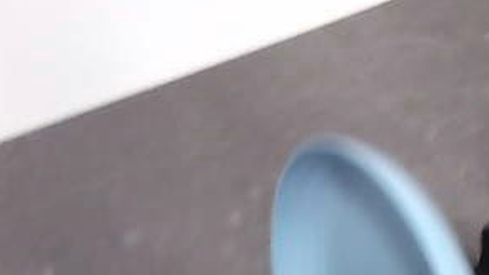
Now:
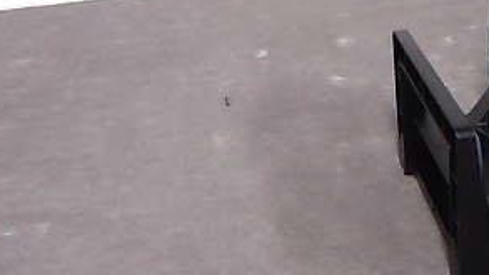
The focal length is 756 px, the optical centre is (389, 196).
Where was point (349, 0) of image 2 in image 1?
[124, 166]
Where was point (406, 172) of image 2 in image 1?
out of view
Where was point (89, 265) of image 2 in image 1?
out of view
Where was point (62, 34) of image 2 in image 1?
out of view
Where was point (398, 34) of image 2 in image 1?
out of view
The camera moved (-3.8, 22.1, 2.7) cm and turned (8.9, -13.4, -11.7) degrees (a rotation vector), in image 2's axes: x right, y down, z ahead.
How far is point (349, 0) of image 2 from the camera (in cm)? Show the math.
In image 1: (124, 166)
Lens distortion: small
Corrected for the turn = (124, 166) rotated by (-8.9, 13.4, 11.7) degrees = (309, 249)
Disparity in y = 249 - 0 = 249 px
Pixels from centre = 249 - 196 = 53 px
Depth = (focal length × move down - pixels from centre × move ahead) / disparity = (756 × 22.1 - 53 × 2.7) / 249 = (16707.6 - 143.1) / 249 = 16564.5 / 249 = 66.5 cm
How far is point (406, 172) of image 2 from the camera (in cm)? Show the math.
In image 1: out of view, so can't triangulate
Depth ≈ 41.6 cm
